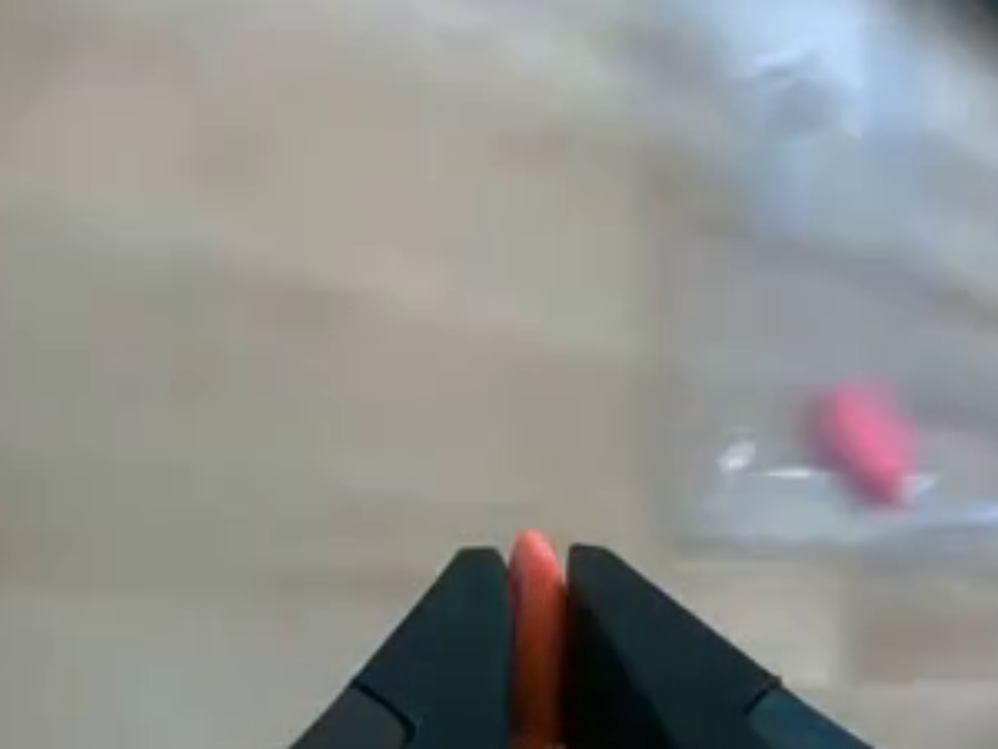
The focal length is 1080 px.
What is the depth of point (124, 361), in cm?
21.7
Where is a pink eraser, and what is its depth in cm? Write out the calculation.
Pixel: (859, 427)
Edge pixels: (863, 384), (863, 497)
Span in the image = 497 - 384 = 113 px
Physical span ~ 3.8 cm
Distance = focal length * physical span / span in the image = 1080 * 3.8 / 113 = 36.3 cm
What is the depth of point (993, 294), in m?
0.42
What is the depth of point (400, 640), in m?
0.08
